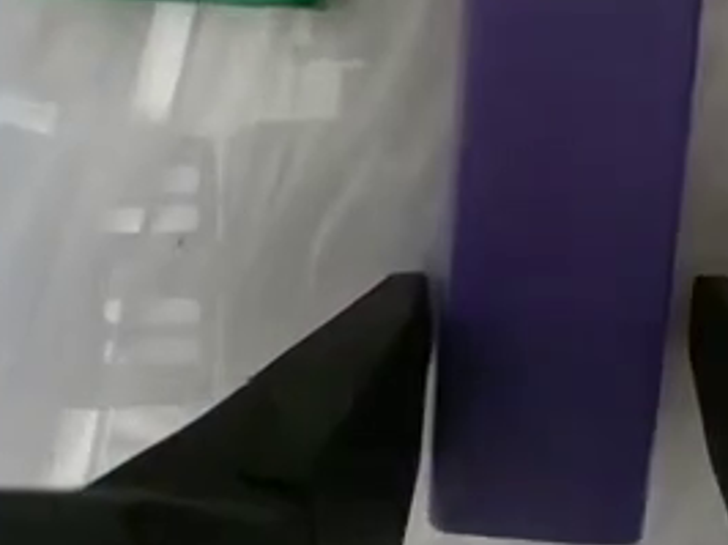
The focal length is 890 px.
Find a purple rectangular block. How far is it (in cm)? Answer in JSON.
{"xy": [576, 184], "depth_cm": 8.8}
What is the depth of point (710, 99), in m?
0.102
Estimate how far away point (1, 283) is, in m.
0.103
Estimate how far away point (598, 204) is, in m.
0.088
